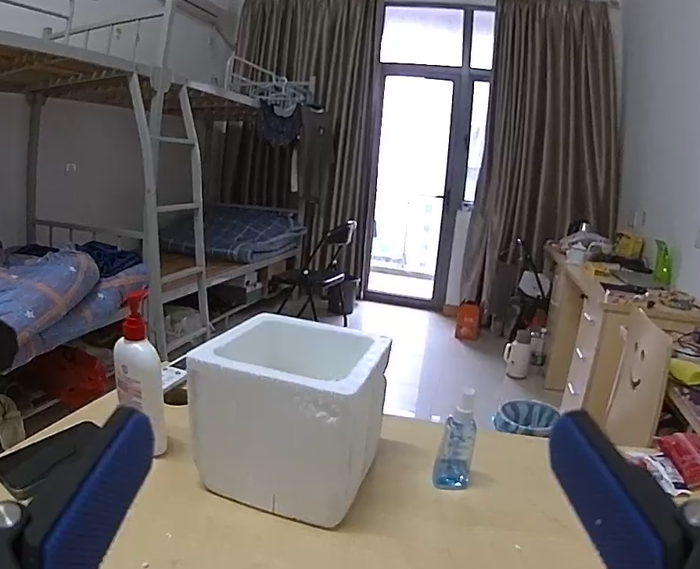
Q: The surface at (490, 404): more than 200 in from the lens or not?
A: No
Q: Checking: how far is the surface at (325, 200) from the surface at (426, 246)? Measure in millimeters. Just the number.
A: 927
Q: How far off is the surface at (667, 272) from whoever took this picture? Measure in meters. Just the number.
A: 2.097
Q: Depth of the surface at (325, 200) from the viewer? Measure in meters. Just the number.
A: 3.924
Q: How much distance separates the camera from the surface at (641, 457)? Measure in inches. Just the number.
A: 21.9
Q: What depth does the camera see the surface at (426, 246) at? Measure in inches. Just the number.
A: 157.4
